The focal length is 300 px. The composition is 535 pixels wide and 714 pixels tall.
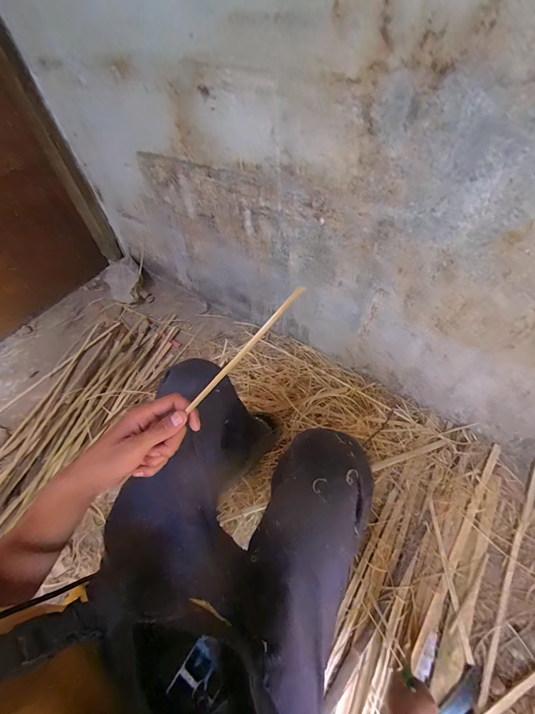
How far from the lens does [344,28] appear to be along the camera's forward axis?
1.660ft

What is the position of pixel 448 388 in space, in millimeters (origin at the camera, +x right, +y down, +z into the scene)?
(525, 95, 891)

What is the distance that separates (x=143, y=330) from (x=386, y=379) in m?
0.97

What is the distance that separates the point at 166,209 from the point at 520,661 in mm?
1607

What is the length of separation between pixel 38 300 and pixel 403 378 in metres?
1.57

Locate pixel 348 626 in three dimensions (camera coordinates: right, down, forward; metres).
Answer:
(0.187, 0.629, 0.690)

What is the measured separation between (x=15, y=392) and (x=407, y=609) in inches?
56.23

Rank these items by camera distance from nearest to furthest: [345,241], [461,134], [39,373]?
[461,134] → [345,241] → [39,373]

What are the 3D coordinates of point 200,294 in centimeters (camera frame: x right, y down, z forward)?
(-29.4, -26.7, 132.4)

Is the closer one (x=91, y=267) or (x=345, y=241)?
(x=345, y=241)

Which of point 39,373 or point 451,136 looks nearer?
point 451,136

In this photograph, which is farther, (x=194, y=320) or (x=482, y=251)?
(x=194, y=320)

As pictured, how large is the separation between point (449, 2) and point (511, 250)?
377 mm

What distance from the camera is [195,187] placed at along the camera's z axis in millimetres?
921

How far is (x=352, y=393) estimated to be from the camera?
1.02 m

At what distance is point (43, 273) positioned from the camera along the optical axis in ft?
4.24

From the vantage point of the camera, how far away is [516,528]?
2.599ft

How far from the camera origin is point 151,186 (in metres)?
1.08

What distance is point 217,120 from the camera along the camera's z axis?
2.480 ft

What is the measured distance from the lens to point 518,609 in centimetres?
70.3

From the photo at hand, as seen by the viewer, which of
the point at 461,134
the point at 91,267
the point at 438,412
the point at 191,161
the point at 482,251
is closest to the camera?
the point at 461,134

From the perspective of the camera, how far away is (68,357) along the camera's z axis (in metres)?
1.19

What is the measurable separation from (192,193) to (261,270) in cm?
30.7
